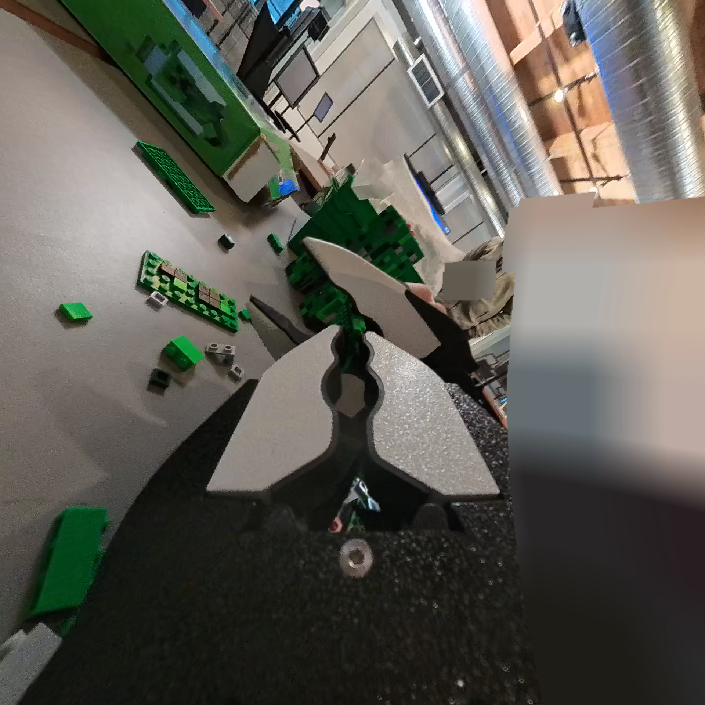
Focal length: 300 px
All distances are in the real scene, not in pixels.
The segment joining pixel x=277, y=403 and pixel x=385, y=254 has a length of 0.273 meters.
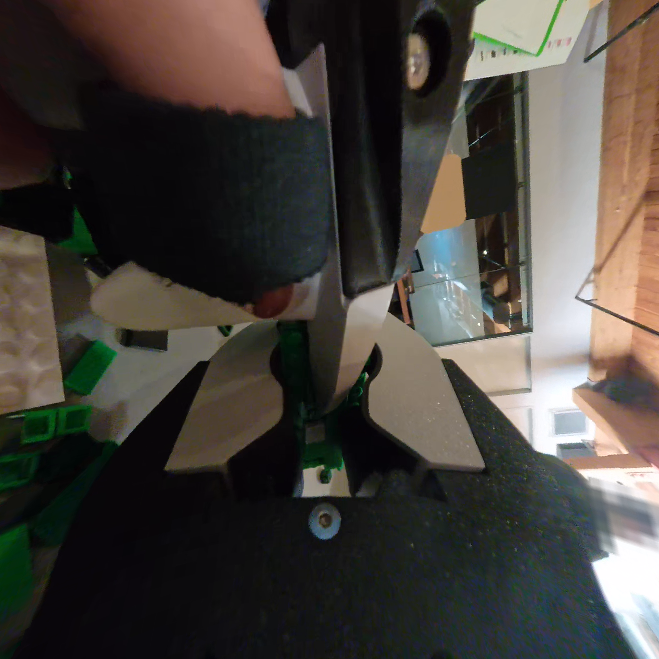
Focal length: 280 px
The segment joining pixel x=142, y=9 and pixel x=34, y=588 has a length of 0.118 meters.
